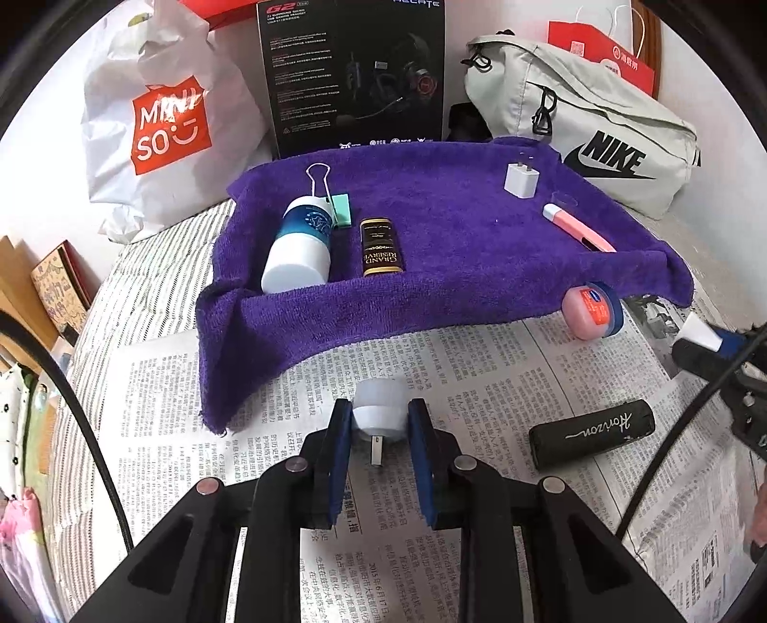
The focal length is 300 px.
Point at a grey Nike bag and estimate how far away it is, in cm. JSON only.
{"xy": [590, 130], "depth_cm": 21.7}
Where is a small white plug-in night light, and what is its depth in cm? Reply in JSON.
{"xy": [379, 408], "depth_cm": 10.8}
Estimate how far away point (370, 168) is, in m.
0.261
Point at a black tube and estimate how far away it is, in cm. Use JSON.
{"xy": [592, 434], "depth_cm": 10.3}
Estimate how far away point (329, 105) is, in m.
0.259
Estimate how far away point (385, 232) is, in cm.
19.1
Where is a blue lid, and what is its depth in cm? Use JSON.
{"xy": [614, 309], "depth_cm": 13.5}
